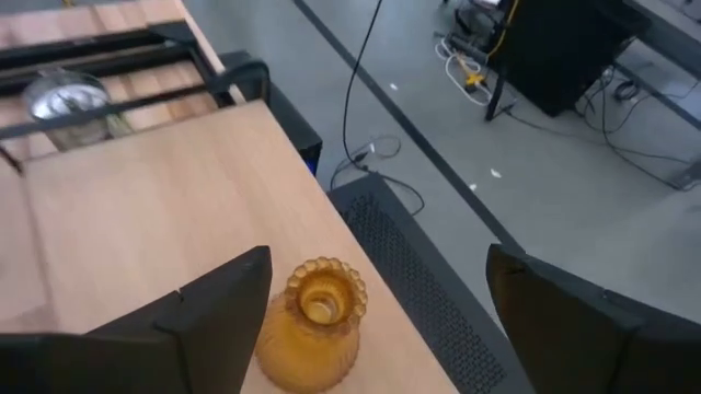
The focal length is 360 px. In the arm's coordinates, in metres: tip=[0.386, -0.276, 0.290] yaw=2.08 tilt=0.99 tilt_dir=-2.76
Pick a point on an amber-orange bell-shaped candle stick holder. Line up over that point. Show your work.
Amber-orange bell-shaped candle stick holder: at (315, 326)
Going straight down, the gripper lands at: (340, 329)
Offset right in the picture ≈ -0.011 m
Offset up in the picture ≈ 0.001 m
Picture right, in the arm's axes = (cos(yaw), sin(yaw)) = (cos(2.08), sin(2.08)) = (-0.487, 0.873)
Picture up, in the arm's axes = (-sin(yaw), cos(yaw)) = (-0.873, -0.487)
Move = offset right × picture right + offset up × picture up = -0.011 × (-0.487, 0.873) + 0.001 × (-0.873, -0.487) = (0.004, -0.010) m
Target = tip + move = (0.386, -0.276) + (0.004, -0.010) = (0.390, -0.286) m
Length of the move = √(0.004² + (-0.010)²) = 0.011 m
Lined up before the move (within 0.02 m)? 0.011 < 0.02, so yes
